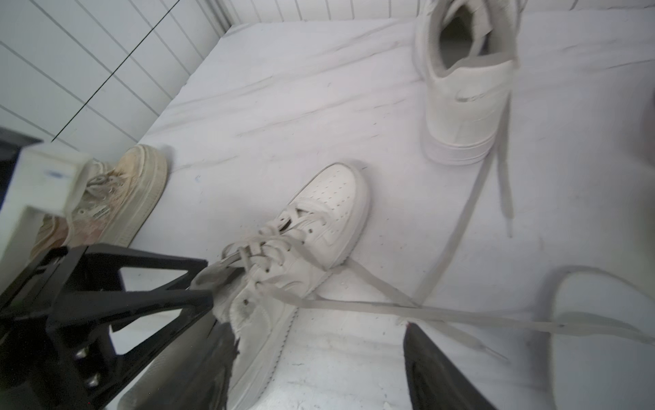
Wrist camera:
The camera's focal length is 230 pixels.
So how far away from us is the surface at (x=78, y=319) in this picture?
12.0 centimetres
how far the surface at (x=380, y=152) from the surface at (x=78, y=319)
31.7 centimetres
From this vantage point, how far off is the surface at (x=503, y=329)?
20.2 centimetres
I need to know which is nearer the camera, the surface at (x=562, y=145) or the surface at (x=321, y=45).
The surface at (x=562, y=145)
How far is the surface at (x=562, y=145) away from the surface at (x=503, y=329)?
20.1 centimetres
